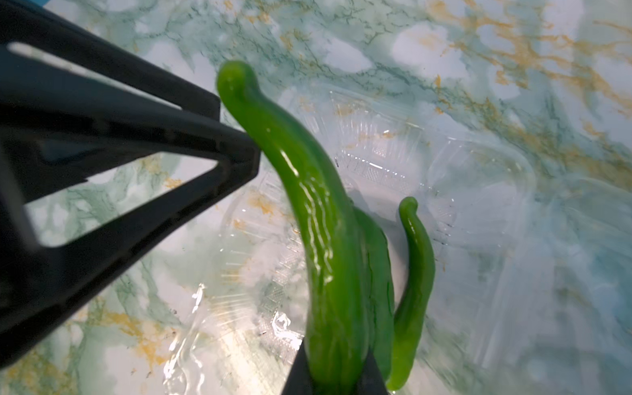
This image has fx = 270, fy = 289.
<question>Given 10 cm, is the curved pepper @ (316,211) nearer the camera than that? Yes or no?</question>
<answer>yes</answer>
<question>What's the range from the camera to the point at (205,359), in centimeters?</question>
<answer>18.5</answer>
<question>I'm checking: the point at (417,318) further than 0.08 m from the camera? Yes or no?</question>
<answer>yes</answer>
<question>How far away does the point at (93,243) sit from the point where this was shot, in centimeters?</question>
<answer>7.4</answer>
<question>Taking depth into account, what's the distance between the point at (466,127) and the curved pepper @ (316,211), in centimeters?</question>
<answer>16.6</answer>
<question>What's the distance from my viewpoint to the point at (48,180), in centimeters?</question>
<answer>10.3</answer>
